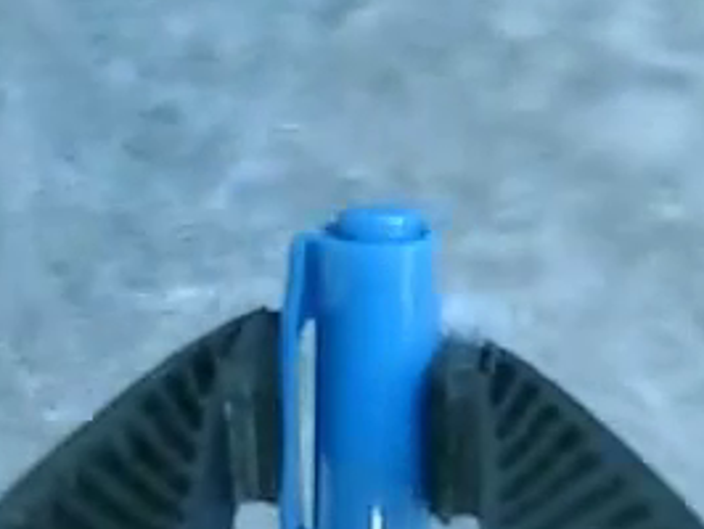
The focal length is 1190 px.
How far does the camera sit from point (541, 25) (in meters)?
0.186

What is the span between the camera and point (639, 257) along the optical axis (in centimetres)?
19.1

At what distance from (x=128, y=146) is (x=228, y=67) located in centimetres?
2.0

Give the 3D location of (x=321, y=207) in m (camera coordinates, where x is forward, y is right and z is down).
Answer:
(0.191, -0.005, -0.009)

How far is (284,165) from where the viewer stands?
0.190 metres

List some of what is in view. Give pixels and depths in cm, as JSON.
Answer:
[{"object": "blue pen", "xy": [358, 403], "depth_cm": 12.3}]

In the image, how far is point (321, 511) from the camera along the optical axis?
0.416 feet

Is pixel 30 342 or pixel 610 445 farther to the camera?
pixel 30 342

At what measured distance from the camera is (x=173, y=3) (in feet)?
0.613

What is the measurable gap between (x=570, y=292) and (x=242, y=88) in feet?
0.204

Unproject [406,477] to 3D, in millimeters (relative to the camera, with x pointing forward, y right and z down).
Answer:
(125, 6, 22)

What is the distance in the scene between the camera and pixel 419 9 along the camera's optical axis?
186 millimetres

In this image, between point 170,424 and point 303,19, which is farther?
point 303,19

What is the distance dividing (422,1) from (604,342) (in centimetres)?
6.2

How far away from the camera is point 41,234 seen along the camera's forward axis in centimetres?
19.4

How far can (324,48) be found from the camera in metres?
0.187
